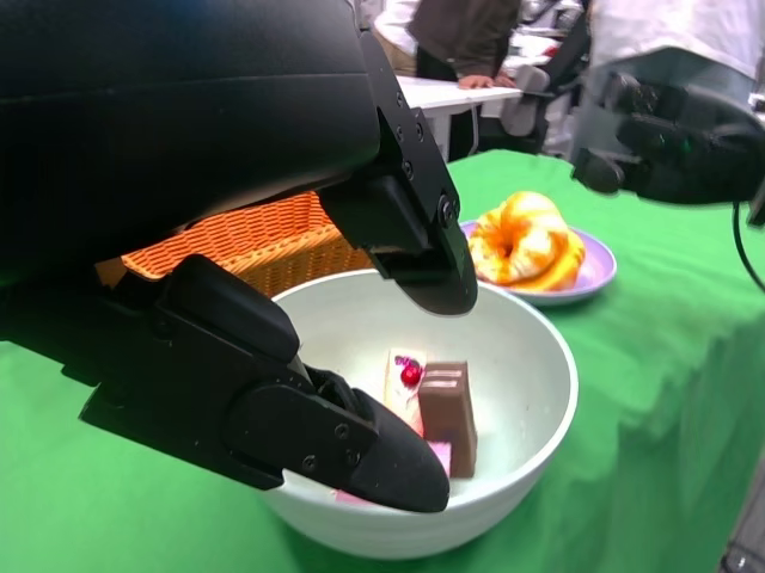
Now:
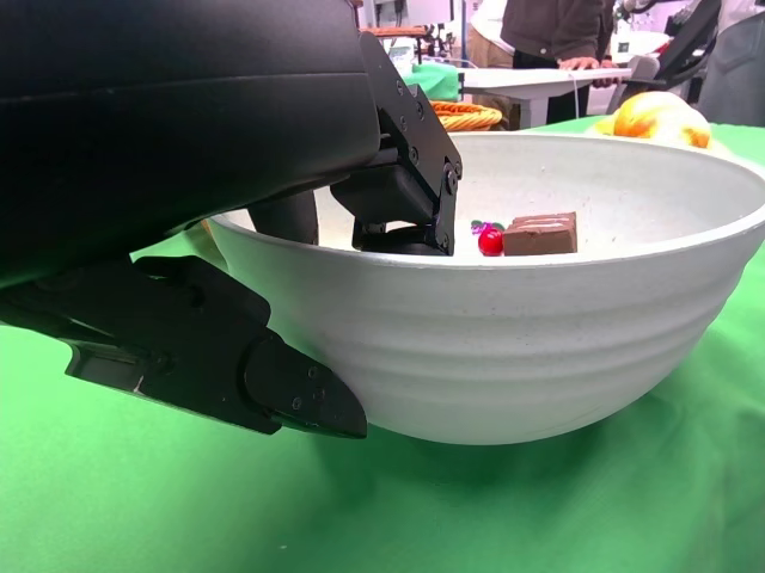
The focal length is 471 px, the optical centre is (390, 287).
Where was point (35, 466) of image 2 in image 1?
out of view
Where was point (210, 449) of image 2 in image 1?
[222, 550]
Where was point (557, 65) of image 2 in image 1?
[457, 79]
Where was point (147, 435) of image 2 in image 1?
[168, 544]
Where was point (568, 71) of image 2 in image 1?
[466, 90]
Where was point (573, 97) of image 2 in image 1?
[471, 117]
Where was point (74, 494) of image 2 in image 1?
out of view
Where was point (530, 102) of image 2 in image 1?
[434, 119]
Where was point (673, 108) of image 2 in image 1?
[543, 212]
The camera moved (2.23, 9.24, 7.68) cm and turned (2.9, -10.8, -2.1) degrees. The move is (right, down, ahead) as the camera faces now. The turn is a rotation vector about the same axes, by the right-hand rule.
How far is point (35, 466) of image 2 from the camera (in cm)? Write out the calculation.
Same point in image 1: out of view, so can't triangulate
Estimated depth ≈ 18.4 cm
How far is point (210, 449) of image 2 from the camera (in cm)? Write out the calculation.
Same point in image 1: (222, 550)
Lens distortion: small
Without the rotation = (222, 550) rotated by (-2.9, 10.8, 2.1) degrees = (304, 563)
Parallax in y = 563 - 449 = 114 px
Pixels from centre = 563 - 287 = 276 px
Depth = (focal length · move down - pixels from centre · move ahead) / parallax = (471 · 9.24 - 276 · 7.68) / 114 = (4352.04 - 2119.68) / 114 = 2232.36 / 114 = 19.6 cm
